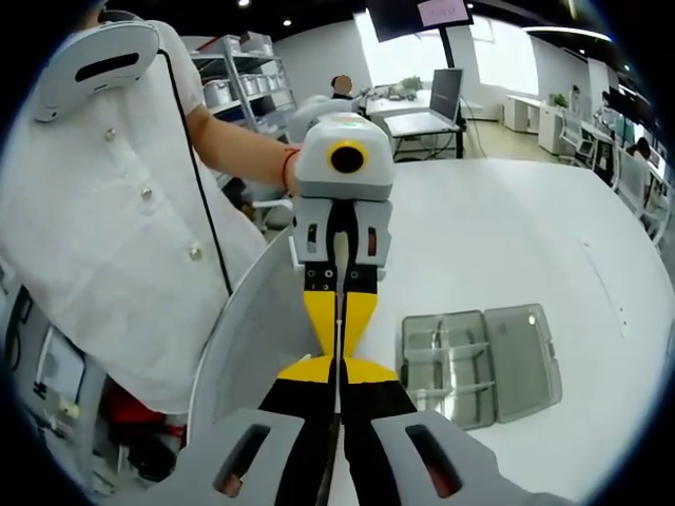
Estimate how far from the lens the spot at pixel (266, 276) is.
28.8 centimetres
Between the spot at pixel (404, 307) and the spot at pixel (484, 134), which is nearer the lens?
the spot at pixel (404, 307)
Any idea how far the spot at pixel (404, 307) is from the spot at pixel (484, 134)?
400.5 centimetres
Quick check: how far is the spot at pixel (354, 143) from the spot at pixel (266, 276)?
21.5 centimetres
